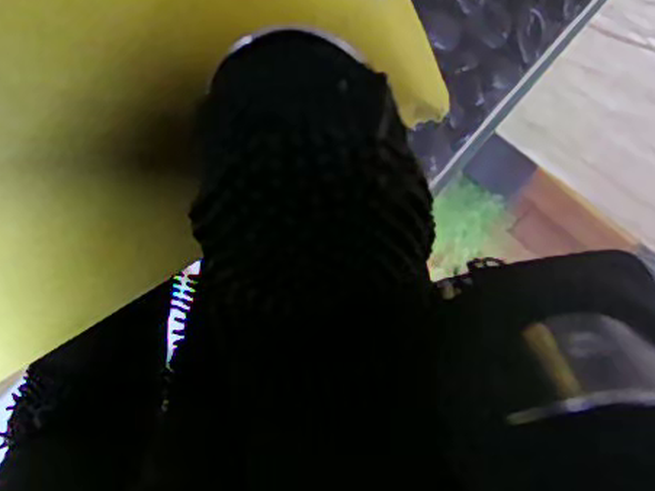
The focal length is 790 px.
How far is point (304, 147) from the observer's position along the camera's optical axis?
0.073m

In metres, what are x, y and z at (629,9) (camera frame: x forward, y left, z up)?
(0.277, -0.101, 0.081)

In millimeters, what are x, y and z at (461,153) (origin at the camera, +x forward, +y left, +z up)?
(154, -25, 18)

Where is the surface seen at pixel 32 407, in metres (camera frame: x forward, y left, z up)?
(0.116, 0.044, -0.024)

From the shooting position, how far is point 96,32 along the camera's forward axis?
82 millimetres

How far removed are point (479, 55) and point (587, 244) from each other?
48.9cm

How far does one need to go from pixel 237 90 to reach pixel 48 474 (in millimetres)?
62

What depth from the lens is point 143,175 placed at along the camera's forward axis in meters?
0.097

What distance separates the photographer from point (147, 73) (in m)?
0.087

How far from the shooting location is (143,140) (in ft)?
0.306

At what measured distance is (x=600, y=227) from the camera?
1.998 feet

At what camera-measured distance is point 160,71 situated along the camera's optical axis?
8.8cm

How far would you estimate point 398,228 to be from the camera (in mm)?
76

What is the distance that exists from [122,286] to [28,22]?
4.3 centimetres

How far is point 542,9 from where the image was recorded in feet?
0.489
